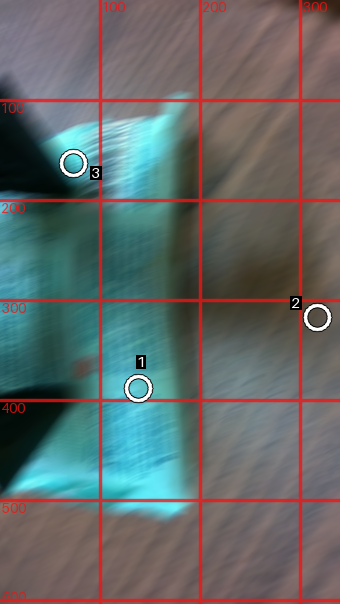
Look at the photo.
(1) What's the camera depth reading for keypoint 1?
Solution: 0.08 m.
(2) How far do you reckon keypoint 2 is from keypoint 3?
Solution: 0.09 m.
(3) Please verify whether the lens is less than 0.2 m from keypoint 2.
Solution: Yes.
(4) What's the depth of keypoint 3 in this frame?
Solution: 0.09 m.
